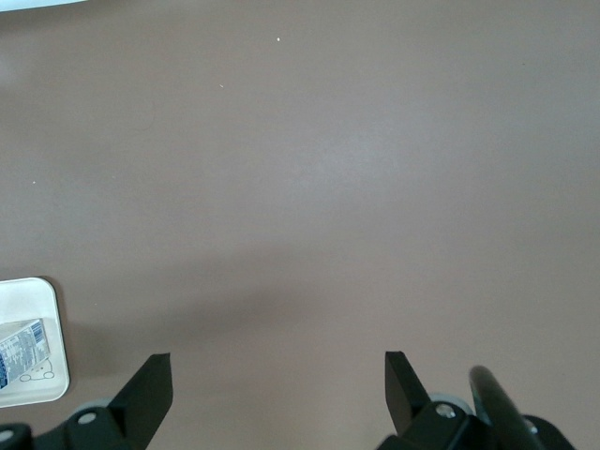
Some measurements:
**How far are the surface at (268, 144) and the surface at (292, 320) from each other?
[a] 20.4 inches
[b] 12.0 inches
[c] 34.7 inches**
b

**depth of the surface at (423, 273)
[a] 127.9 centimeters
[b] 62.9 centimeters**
b

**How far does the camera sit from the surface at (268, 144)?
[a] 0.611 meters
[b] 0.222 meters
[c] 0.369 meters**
a

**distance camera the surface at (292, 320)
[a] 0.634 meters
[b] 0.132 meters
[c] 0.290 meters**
a

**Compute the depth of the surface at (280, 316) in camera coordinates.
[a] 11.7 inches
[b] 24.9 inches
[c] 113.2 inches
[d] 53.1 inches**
b

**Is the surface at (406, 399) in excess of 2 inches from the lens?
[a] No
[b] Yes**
b

